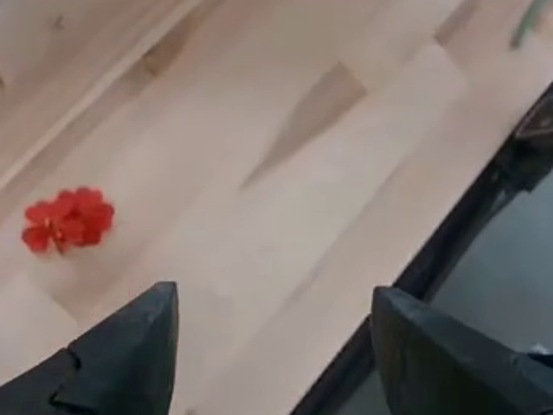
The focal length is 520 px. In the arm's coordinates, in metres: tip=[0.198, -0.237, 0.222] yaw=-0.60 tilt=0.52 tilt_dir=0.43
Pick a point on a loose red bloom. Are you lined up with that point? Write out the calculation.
Loose red bloom: at (66, 221)
Where the gripper would land: (149, 285)
Gap right in the picture ~ -0.051 m
Gap up in the picture ~ 0.039 m
Picture right, in the arm's axes = (cos(yaw), sin(yaw)) = (cos(-0.60), sin(-0.60)) = (0.825, -0.565)
Picture up, in the arm's axes = (-sin(yaw), cos(yaw)) = (0.565, 0.825)
Move = gap right * picture right + gap up * picture up = -0.051 * (0.825, -0.565) + 0.039 * (0.565, 0.825) = (-0.020, 0.061) m
Goal = tip + move = (0.198, -0.237) + (-0.020, 0.061) = (0.178, -0.176) m
Distance to move = sqrt((-0.020)**2 + 0.061**2) = 0.064 m
Lined up (within 0.02 m)? 0.064 >= 0.02, so no
